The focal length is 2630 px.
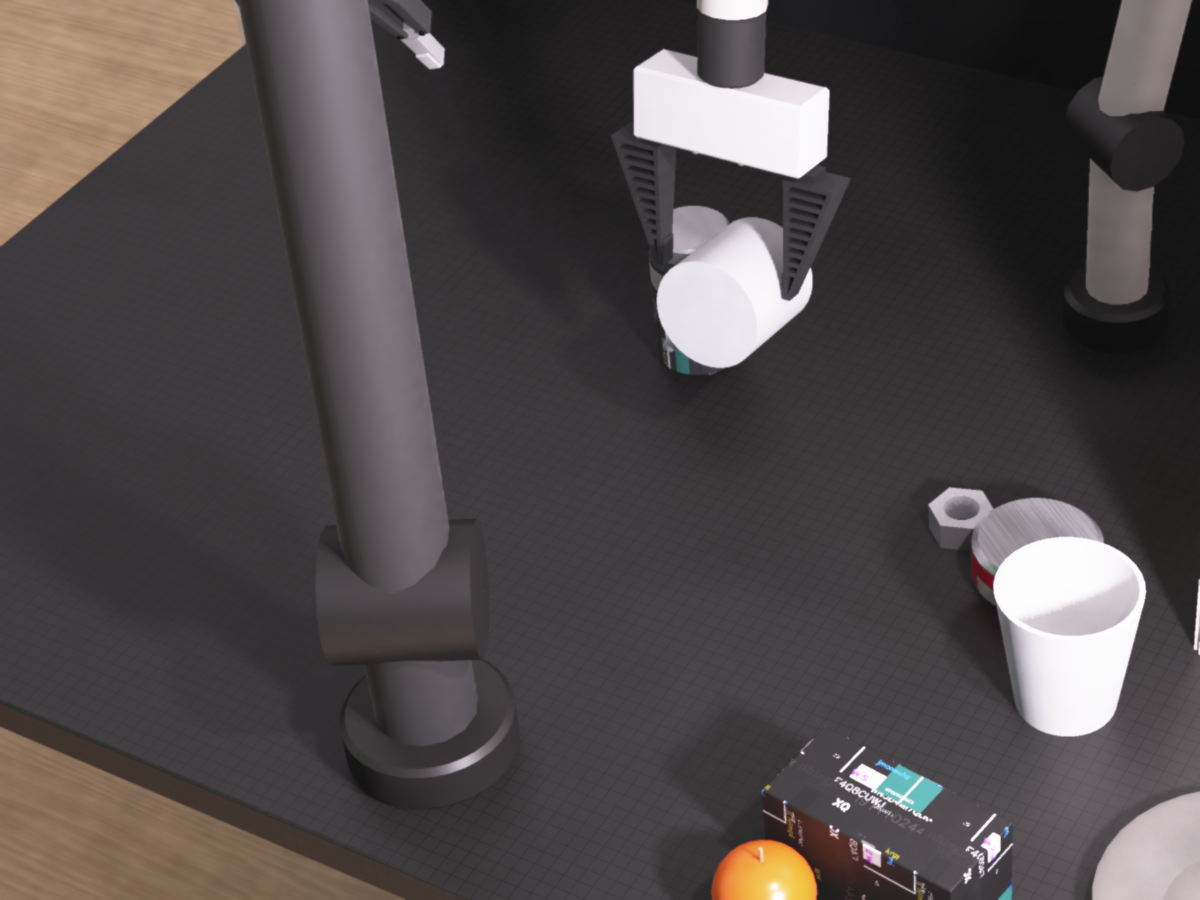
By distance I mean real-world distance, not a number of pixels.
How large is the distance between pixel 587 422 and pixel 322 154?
0.56m

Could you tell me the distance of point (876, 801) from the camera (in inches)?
59.14

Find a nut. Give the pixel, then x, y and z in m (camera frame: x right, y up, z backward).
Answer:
(954,510), at (0.239, -0.041, -1.778)

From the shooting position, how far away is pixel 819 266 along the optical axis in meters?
2.02

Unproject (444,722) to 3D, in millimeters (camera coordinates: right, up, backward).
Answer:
(-95, -167, -1611)

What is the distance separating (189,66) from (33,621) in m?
2.22

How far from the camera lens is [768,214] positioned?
6.801 feet

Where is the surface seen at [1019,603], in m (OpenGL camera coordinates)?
(0.259, -0.095, -1.629)

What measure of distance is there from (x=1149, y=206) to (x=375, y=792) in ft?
2.24

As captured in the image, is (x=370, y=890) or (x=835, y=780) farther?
(x=370, y=890)

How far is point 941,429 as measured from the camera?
1.86 meters

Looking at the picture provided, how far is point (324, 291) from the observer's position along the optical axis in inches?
55.80

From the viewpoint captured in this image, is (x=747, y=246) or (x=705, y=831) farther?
(x=747, y=246)

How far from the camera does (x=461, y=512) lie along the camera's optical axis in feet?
6.02

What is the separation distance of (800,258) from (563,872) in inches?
16.84

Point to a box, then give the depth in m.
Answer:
(884, 828), 1.486 m

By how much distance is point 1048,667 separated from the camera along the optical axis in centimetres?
157.7

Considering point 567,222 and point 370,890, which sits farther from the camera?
point 370,890

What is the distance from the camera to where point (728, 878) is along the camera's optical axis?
1.50 metres
